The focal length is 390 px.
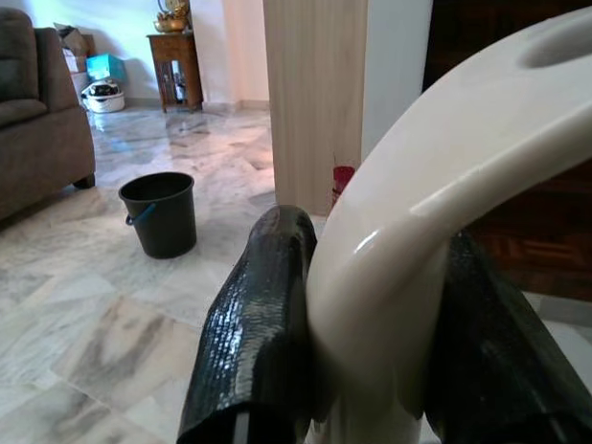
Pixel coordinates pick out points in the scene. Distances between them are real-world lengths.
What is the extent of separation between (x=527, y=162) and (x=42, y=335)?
141.6cm

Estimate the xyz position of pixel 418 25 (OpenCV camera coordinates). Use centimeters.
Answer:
(27.5, -44.5, 86.6)

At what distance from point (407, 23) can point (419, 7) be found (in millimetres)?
39

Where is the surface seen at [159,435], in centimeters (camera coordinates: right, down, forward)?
(-31.2, 48.8, 88.6)

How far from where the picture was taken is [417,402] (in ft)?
0.222

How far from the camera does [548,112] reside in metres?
0.061

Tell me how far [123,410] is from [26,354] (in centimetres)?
40.0

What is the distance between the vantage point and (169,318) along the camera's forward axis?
3.970 ft

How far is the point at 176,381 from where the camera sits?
1.007 m

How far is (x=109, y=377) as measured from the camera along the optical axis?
1.025m

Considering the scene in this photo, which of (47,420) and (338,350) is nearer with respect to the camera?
(338,350)

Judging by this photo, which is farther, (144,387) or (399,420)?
(144,387)

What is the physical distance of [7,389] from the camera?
1011 millimetres

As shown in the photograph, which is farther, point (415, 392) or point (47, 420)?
point (47, 420)

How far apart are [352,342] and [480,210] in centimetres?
3.2

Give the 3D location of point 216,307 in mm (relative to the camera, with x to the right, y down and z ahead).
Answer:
(-14, 15, 67)

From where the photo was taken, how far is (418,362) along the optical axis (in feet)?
0.204

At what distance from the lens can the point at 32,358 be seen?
1.096m

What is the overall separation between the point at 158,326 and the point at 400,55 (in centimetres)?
101.1

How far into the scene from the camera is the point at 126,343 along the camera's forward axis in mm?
1128

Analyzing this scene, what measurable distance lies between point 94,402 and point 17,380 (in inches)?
9.81
